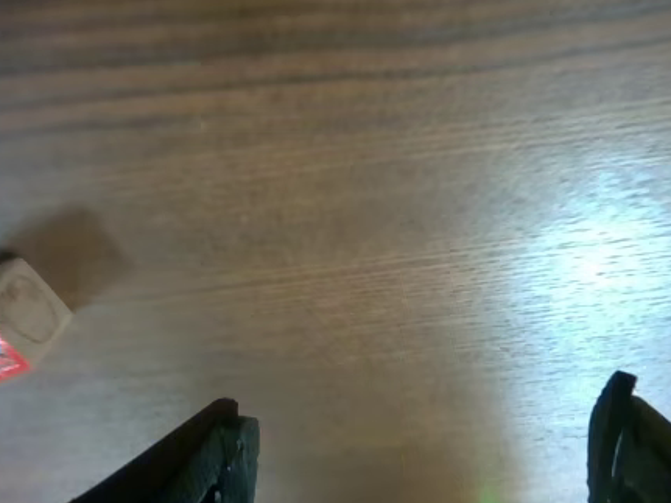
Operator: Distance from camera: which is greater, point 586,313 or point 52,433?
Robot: point 52,433
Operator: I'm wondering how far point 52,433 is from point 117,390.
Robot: about 46 mm
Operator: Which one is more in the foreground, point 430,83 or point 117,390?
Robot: point 430,83
